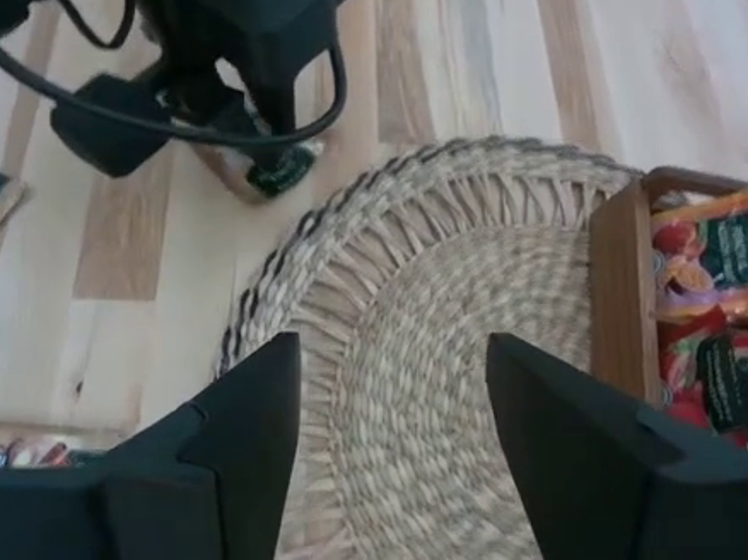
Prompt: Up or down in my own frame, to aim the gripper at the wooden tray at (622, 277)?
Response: Go down.

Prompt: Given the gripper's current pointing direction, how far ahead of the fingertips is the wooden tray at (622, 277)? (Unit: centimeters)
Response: Estimated 18.6 cm.

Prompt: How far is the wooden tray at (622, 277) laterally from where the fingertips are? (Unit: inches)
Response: Around 5.7 in to the right.

